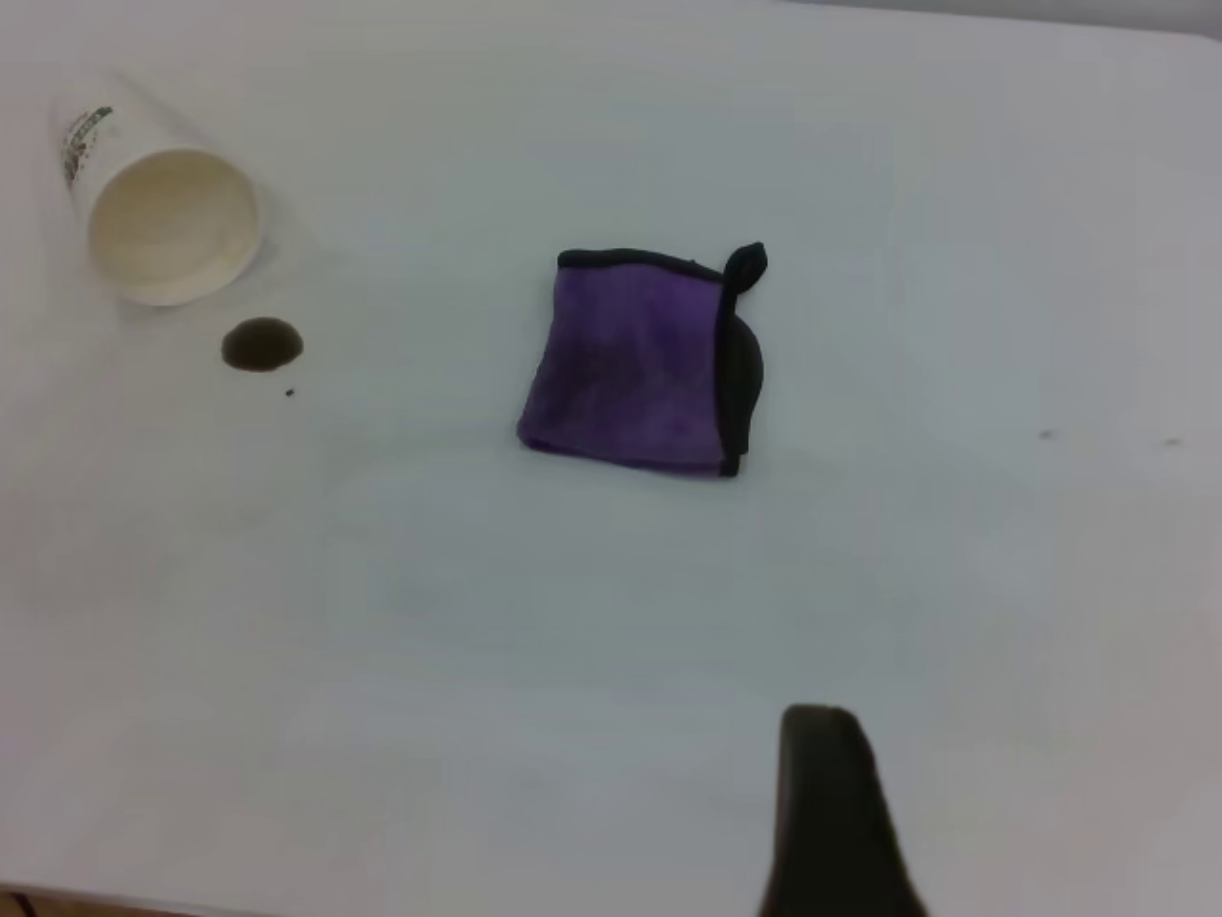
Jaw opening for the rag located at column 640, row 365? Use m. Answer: ~0.11 m.
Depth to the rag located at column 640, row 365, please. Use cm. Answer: ~58 cm.
